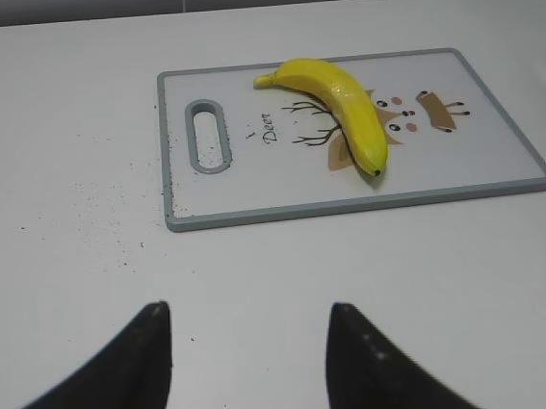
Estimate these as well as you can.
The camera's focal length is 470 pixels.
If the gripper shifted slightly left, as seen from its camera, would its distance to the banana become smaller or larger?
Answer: Larger
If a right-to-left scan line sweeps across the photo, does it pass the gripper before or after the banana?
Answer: After
